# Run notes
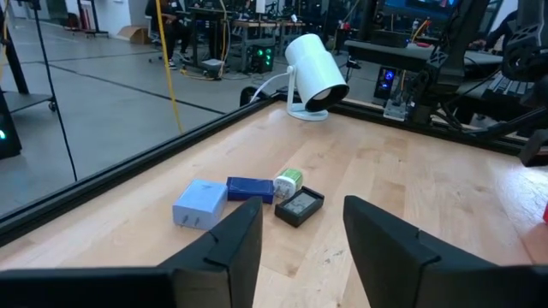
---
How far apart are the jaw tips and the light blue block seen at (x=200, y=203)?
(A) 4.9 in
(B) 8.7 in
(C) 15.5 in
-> (B)
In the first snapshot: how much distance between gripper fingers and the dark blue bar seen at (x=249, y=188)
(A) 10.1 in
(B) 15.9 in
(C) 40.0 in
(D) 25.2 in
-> (A)
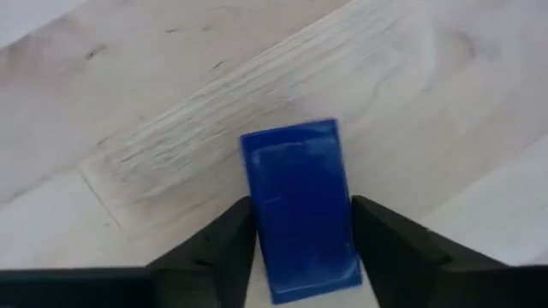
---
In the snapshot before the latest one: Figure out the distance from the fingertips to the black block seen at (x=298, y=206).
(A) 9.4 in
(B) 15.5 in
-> (A)
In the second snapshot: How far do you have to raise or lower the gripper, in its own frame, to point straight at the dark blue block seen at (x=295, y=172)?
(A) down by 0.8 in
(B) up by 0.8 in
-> (B)
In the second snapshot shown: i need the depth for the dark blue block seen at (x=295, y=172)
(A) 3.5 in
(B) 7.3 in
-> (A)
